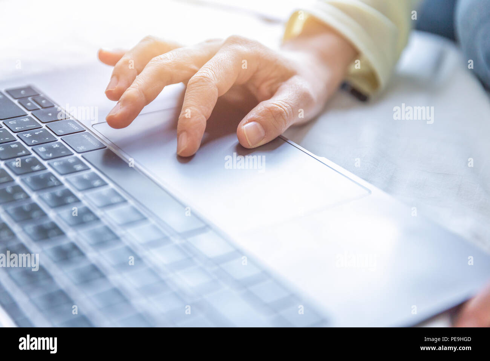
To grasp the black keyboard key seen at (30, 276), the gripper must open about 17 millimeters.
Looking through the camera, the black keyboard key seen at (30, 276) is about 291 millimeters away.
